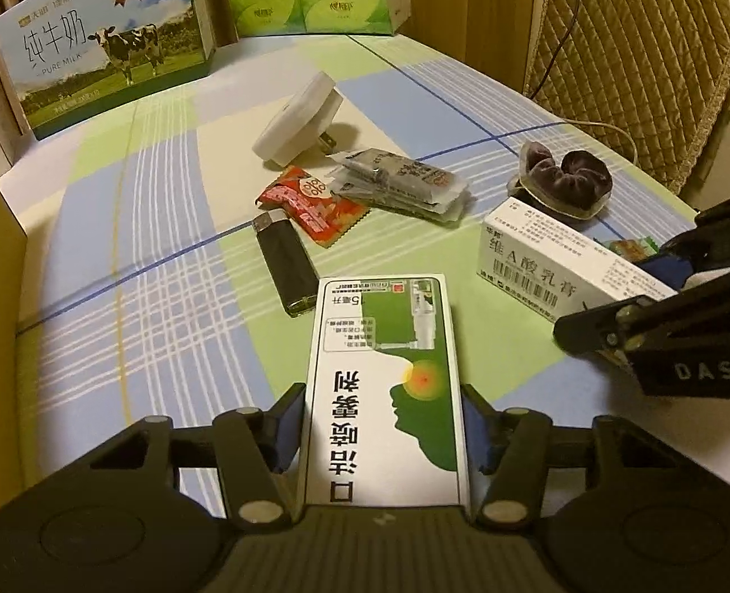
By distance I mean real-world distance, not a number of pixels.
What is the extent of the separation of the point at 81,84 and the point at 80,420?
17.96 inches

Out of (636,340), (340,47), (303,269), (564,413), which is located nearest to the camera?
(636,340)

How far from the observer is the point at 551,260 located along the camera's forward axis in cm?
17.4

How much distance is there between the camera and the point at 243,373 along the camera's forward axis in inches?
7.61

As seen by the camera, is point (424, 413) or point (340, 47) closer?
point (424, 413)

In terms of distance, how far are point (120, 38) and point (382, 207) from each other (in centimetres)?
42.1

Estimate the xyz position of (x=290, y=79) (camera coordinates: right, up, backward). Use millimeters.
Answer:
(-85, 238, -412)

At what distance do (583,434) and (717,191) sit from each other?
0.802 m

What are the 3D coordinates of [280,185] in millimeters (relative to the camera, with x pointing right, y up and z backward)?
(-55, 72, -262)

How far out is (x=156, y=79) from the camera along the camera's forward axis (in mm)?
433

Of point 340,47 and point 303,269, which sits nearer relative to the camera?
point 303,269

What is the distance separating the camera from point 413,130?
322 mm

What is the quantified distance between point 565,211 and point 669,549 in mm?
215

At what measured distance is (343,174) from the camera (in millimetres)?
262

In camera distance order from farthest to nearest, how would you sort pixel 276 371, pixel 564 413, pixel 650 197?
pixel 650 197, pixel 276 371, pixel 564 413

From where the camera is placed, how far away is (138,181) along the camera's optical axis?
0.312m

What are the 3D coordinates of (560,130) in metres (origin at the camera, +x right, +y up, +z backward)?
(0.170, 0.146, -0.317)

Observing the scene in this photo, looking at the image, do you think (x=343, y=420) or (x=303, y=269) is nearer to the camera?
(x=343, y=420)

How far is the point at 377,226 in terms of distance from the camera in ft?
0.825

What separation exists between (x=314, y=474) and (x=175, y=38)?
512 mm

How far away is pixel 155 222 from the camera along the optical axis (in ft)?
0.897

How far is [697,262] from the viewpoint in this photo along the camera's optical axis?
139mm

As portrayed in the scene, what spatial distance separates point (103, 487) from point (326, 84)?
28.5 cm
